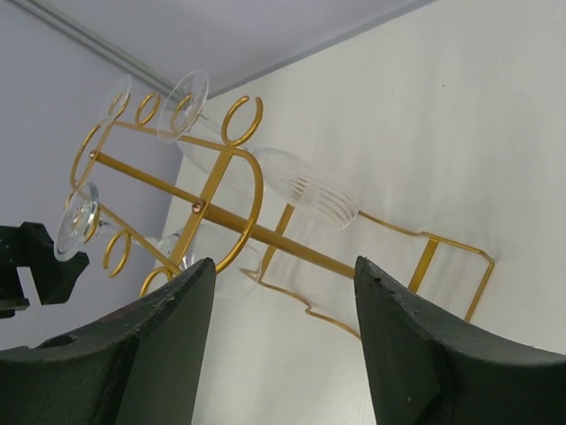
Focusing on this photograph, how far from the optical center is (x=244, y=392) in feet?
1.952

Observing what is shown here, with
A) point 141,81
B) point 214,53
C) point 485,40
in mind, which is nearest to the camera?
point 485,40

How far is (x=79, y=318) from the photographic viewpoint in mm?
837

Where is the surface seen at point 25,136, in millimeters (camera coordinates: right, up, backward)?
(-524, 155, -789)

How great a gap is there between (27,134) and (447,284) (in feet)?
2.729

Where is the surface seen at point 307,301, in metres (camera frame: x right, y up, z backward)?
(0.036, -0.132, -0.569)

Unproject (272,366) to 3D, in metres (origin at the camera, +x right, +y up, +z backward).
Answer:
(-0.015, -0.230, -0.574)

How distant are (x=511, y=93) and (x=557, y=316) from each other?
0.267 meters

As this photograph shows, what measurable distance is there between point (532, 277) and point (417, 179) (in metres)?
0.186

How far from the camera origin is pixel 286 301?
0.598 metres

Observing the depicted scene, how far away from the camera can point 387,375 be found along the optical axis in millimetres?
99

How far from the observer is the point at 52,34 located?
2.743ft

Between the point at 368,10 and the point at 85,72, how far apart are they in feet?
2.086

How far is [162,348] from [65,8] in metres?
0.974

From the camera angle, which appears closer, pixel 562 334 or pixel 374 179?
pixel 562 334

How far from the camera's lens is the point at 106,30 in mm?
865

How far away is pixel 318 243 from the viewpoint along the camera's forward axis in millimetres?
592

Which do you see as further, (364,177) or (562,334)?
(364,177)

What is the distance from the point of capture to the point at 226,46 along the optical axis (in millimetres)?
848

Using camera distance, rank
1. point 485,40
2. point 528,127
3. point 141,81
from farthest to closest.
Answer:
point 141,81 > point 485,40 > point 528,127

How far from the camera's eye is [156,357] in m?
0.083

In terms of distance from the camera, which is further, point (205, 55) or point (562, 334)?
point (205, 55)

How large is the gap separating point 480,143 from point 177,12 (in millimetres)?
636
